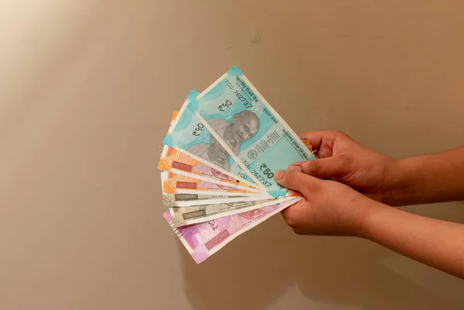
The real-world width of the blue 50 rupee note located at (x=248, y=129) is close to 6.5 centimetres.
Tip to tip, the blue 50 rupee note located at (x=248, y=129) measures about 13.7 centimetres.
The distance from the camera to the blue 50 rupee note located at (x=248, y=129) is 55.8 centimetres.
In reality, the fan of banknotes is 19.7 centimetres wide.
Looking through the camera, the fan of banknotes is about 55.2 centimetres away.
